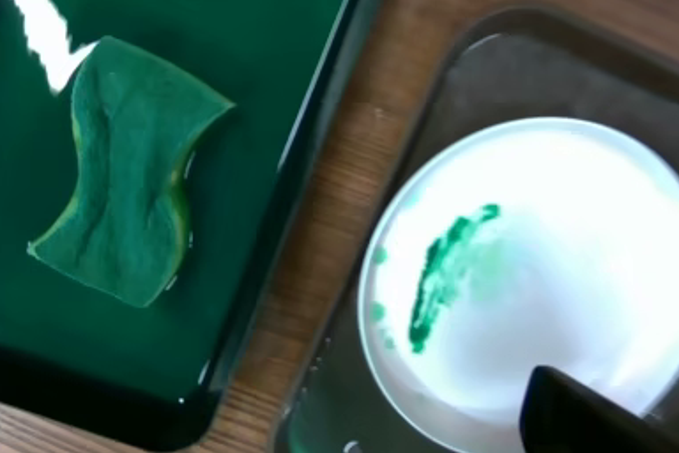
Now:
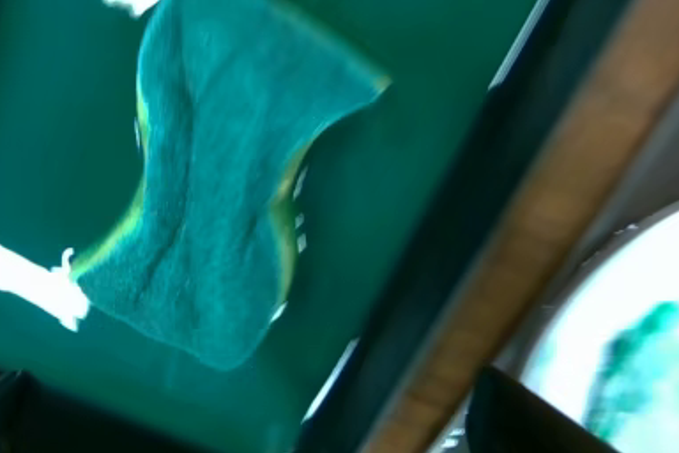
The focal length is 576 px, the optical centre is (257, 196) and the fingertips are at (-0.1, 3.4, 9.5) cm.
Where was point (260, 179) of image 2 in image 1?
[155, 168]
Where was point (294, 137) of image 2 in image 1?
[175, 140]
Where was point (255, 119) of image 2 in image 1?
[148, 129]
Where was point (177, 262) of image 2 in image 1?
[104, 231]
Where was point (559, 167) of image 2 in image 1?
[360, 157]
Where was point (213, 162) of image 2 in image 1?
[123, 160]
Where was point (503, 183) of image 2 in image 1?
[311, 160]
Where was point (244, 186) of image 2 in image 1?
[144, 173]
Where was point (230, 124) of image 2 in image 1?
[133, 134]
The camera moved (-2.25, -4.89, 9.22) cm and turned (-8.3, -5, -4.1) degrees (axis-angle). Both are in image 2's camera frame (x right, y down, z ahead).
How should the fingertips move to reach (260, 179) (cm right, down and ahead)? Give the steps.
Same point in image 1: (155, 168)
Lens distortion: small
Without the rotation = (155, 168) rotated by (8.3, 5, 4.1) degrees = (210, 78)
Parallax in y = 78 − 179 = -101 px
Pixels from centre = 78 − 196 = -118 px
Depth = (focal length × move down − pixels from centre × move ahead) / parallax = (576 × (-4.89) − (-118) × 9.22) / (-101) = (-2816.64 − (-1087.96)) / (-101) = -1728.68 / (-101) = 17.1 cm
Right of the camera = (x − centre x) × depth / focal length = (260 − 257) × 17.1 / 576 = 0.1 cm
Down from the camera = (y − centre y) × depth / focal length = (179 − 196) × 17.1 / 576 = -0.5 cm
Offset = (right, down, depth) − fingertips = (0.1, -0.5, 17.1) − (-0.1, 3.4, 9.5) = (0.2, -3.9, 7.6) cm
Would the fingertips close on that exact spot? no
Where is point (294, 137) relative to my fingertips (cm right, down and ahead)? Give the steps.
Same point in image 1: (175, 140)
Lens distortion: small
Without the rotation = (175, 140) rotated by (8.3, 5, 4.1) degrees = (232, 51)
Parallax in y = 51 − 137 = -86 px
Pixels from centre = 51 − 196 = -145 px
Depth = (focal length × move down − pixels from centre × move ahead) / parallax = (576 × (-4.89) − (-145) × 9.22) / (-86) = (-2816.64 − (-1336.9)) / (-86) = -1479.74 / (-86) = 17.2 cm
Right of the camera = (x − centre x) × depth / focal length = (294 − 257) × 17.2 / 576 = 1.1 cm
Down from the camera = (y − centre y) × depth / focal length = (137 − 196) × 17.2 / 576 = -1.8 cm
Offset = (right, down, depth) − fingertips = (1.1, -1.8, 17.2) − (-0.1, 3.4, 9.5) = (1.2, -5.2, 7.7) cm
Would the fingertips close on that exact spot? no
